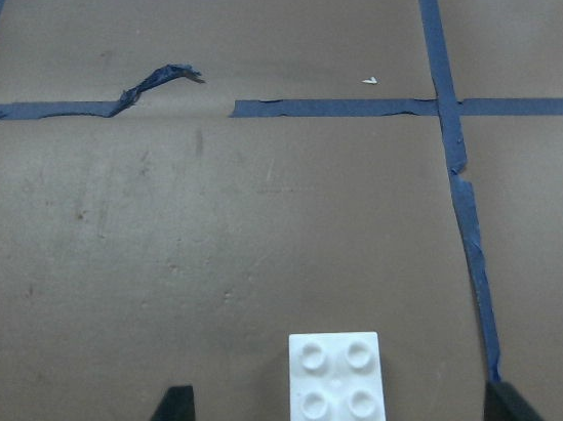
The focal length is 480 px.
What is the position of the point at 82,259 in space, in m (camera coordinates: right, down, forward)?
(-0.084, 0.021, 0.204)

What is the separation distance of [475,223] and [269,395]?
0.369 ft

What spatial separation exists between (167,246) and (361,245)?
0.271 ft

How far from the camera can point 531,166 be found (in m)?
0.21

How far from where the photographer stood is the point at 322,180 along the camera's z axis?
21.6 centimetres

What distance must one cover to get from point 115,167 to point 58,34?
9.2cm

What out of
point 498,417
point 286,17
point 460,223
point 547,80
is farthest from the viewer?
point 286,17

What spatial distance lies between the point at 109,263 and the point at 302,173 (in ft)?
0.30

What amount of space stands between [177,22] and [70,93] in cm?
6.8

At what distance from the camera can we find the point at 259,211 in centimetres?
21.0

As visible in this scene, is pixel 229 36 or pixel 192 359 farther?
pixel 229 36

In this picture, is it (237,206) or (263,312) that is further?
(237,206)

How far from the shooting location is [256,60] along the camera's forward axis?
0.810 feet

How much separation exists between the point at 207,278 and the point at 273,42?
130 mm

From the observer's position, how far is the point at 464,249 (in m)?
0.20

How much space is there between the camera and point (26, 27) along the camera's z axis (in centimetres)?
26.3

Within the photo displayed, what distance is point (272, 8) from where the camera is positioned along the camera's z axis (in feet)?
0.86

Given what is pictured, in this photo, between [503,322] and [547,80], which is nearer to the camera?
[503,322]

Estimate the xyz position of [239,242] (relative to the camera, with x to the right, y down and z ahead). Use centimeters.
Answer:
(-1.8, 1.4, 20.5)

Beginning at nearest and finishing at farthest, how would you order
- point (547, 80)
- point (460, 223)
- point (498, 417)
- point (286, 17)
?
point (498, 417)
point (460, 223)
point (547, 80)
point (286, 17)

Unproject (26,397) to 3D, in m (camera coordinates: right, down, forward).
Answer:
(-0.096, 0.071, 0.181)

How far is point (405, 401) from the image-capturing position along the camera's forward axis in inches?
6.87

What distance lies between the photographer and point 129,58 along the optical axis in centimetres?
25.1
